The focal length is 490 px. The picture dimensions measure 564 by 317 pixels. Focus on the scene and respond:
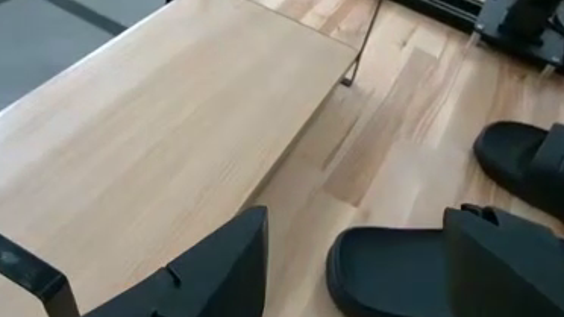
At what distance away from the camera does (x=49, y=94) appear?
0.428m

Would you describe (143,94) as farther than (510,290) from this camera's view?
Yes

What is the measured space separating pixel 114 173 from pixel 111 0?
198.5 cm

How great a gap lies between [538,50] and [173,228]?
0.548m

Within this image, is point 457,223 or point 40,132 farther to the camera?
point 40,132

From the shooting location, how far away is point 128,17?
2.089 meters

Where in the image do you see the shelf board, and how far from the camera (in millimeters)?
[134,111], 431 millimeters

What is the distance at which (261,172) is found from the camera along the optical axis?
1.336ft

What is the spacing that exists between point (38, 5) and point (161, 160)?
6.480ft

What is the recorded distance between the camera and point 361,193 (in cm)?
45.9

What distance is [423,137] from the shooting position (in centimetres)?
52.4

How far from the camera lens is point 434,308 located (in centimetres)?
36.2

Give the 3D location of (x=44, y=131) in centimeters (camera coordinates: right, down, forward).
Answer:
(-18.7, -2.2, 40.2)

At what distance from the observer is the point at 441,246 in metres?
0.398

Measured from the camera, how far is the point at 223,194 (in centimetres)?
39.0

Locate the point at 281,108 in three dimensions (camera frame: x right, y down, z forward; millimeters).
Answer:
(0, -47, 456)

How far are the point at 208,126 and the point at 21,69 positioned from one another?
1.633m

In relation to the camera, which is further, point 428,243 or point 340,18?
point 340,18
